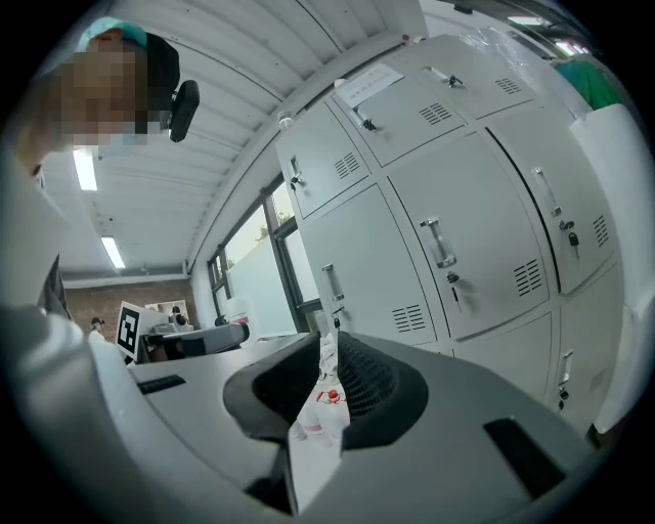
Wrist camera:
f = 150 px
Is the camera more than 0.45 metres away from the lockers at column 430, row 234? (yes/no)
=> No.
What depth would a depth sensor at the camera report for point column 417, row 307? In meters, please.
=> 0.32
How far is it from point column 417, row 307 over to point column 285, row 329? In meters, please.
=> 1.77
